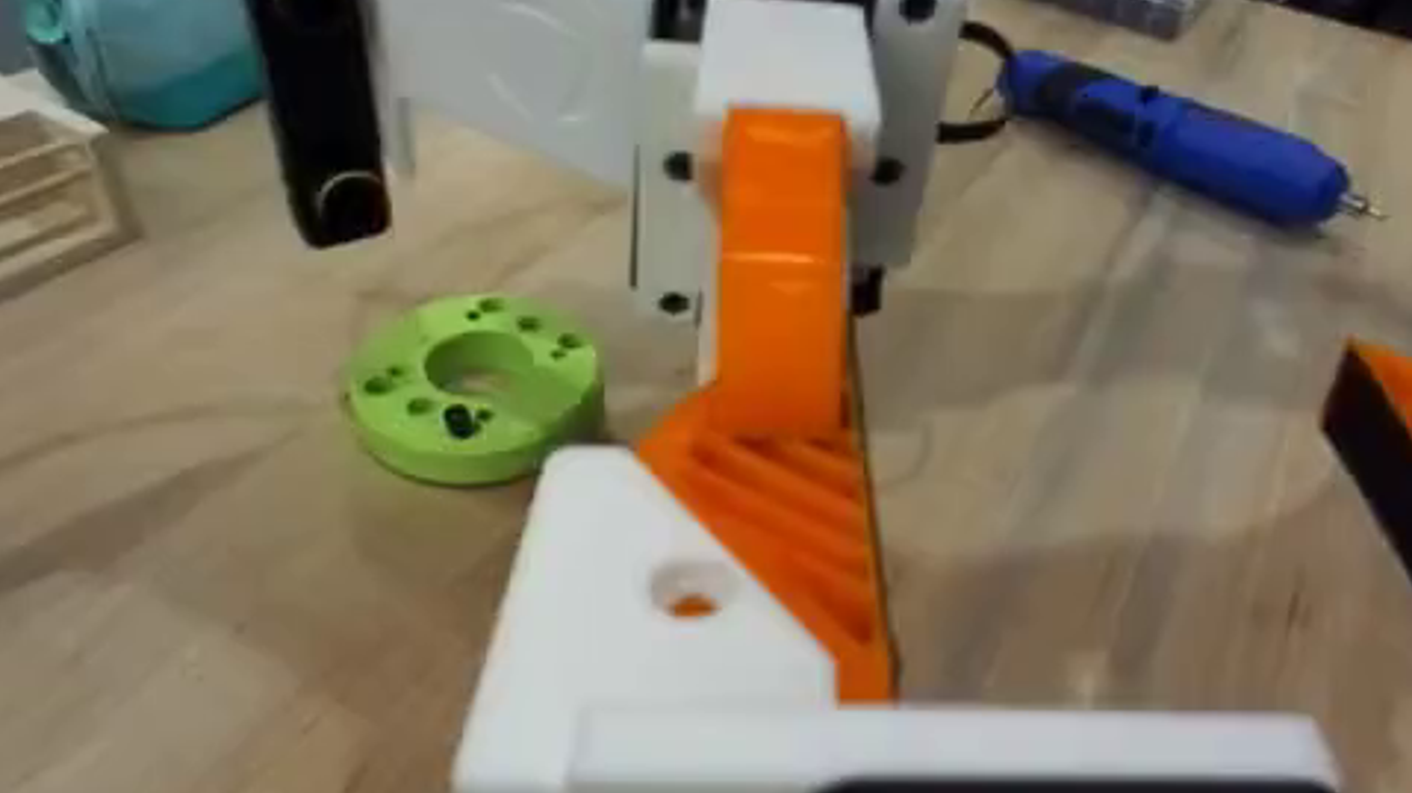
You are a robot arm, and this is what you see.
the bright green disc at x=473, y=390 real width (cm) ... 8.7
